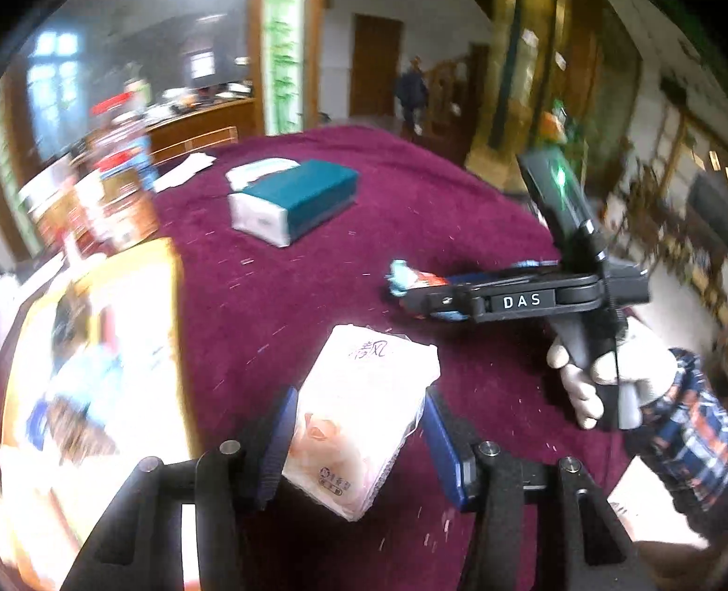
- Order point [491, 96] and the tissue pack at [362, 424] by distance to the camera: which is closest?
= tissue pack at [362, 424]
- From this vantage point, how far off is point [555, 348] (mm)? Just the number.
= 168
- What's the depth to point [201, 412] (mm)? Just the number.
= 174
